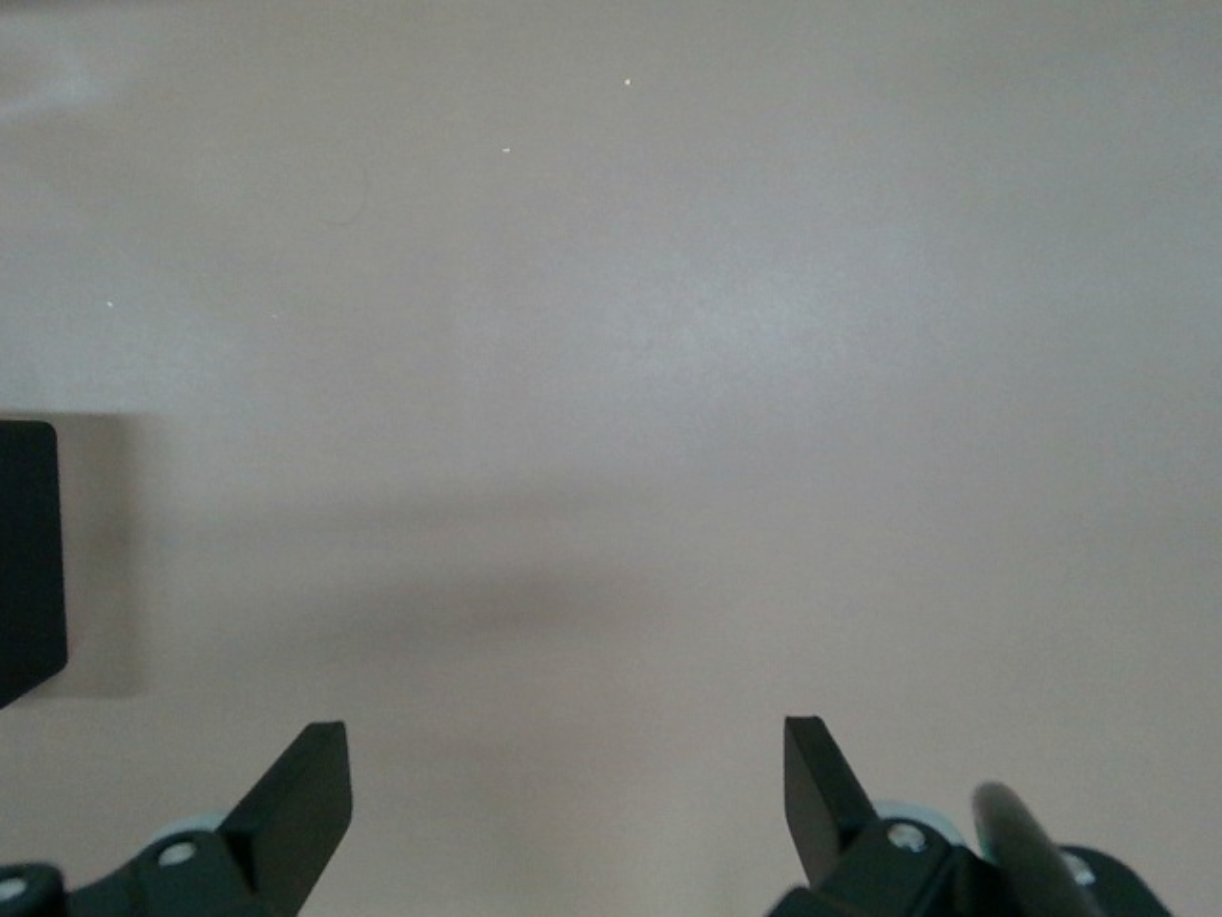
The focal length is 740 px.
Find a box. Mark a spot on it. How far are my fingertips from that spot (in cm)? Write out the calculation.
Where the fingertips would meet: pixel (567, 730), depth ≈ 16.4 cm
Box: pixel (29, 554), depth ≈ 60.3 cm
Forward = object depth - fingertip depth = 60.3 - 16.4 = 43.9 cm
Right of the fingertips ≈ -47.2 cm
Down from the fingertips ≈ 1.7 cm
Total distance = √(forward² + right² + down²) = √(43.9² + (-47.2)² + 1.7²) = 64.5 cm
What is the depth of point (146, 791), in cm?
67.1
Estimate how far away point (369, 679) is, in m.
0.659
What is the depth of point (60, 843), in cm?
67.5
